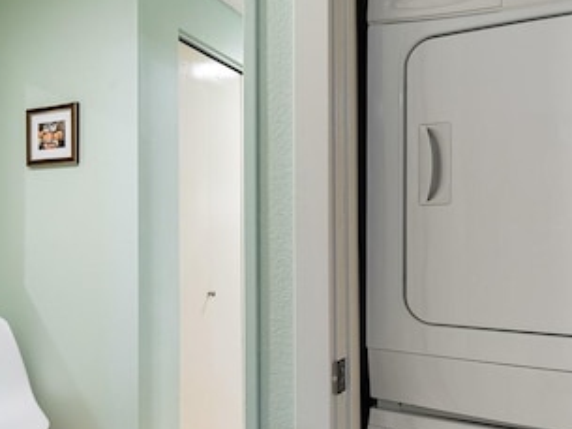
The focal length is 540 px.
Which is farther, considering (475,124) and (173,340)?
(173,340)

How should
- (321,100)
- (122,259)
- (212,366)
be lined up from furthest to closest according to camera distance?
(212,366) → (122,259) → (321,100)

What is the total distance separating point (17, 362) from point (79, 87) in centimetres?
125

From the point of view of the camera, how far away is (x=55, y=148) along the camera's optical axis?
239 cm

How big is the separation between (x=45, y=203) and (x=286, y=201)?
71.2 inches

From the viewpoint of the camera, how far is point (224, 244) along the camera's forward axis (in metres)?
2.84

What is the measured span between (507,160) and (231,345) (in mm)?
2164

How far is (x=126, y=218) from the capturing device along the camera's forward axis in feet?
7.28

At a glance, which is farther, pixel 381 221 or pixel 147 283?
pixel 147 283

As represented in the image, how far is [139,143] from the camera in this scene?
7.28ft

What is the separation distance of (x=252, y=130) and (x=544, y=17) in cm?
56

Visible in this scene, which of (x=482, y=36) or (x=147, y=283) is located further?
(x=147, y=283)

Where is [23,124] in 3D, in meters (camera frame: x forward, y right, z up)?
(2.49, -1.24, 0.42)

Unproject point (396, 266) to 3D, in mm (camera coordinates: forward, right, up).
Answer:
(1095, 216, -107)

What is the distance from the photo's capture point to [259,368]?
979mm

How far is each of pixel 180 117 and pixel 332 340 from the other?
182 cm

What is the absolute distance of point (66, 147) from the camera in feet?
7.73

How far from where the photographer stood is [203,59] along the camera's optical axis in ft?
8.89

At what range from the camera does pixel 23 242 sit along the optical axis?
247 centimetres

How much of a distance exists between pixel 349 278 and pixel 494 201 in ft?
0.99

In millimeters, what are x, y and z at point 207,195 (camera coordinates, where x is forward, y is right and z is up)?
(2715, -404, 90)

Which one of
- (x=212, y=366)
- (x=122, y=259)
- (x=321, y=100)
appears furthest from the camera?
(x=212, y=366)

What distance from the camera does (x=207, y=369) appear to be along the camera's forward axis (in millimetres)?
2682
